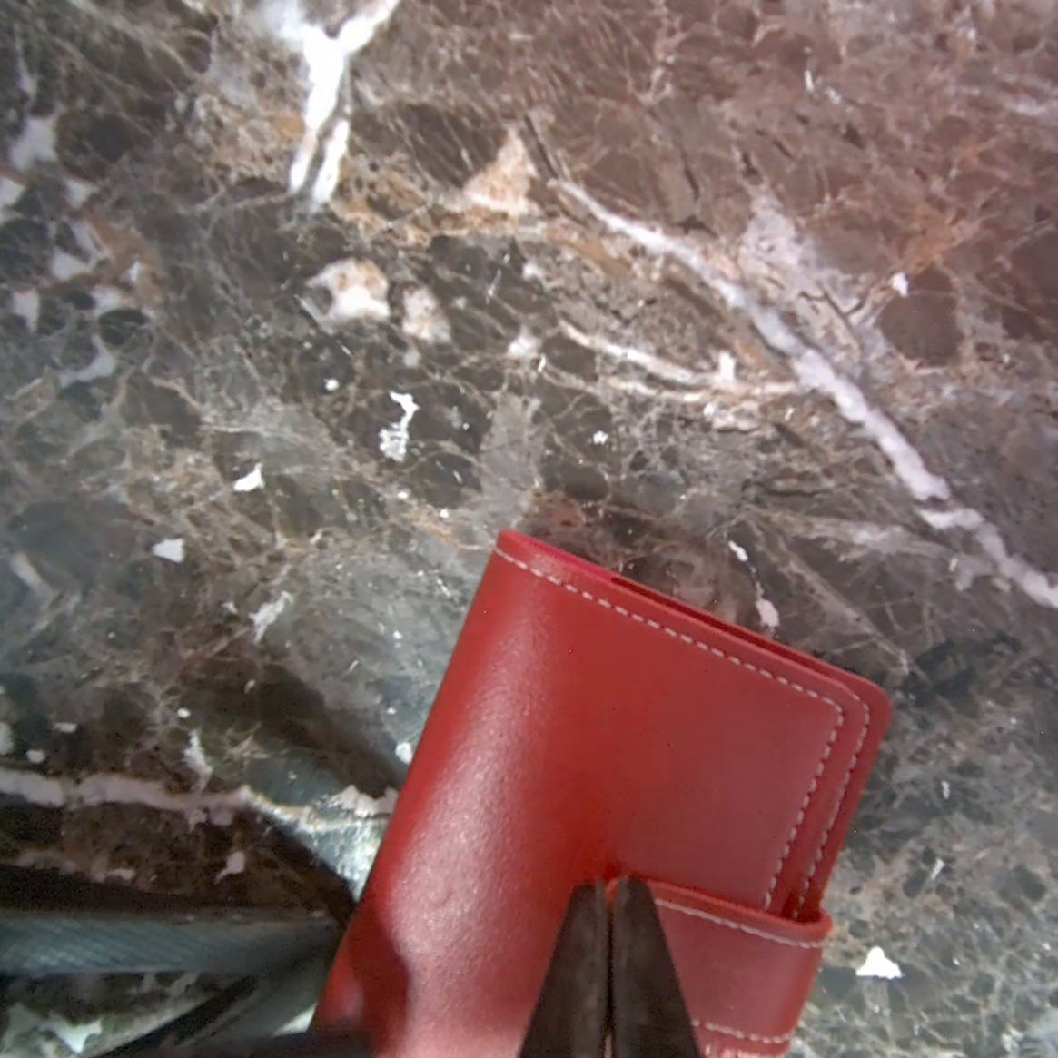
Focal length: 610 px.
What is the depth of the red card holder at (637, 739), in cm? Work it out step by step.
Actual span ≈ 7.7 cm
Edge pixels: (402, 793), (821, 953)
Apparent span = √((821 - 402)² + (953 - 793)²) = 449 px
Depth = focal length · actual span / apparent span = 610 · 7.7 / 449 = 10.5 cm
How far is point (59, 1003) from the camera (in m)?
0.12
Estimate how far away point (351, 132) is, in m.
0.12
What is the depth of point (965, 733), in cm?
12.2
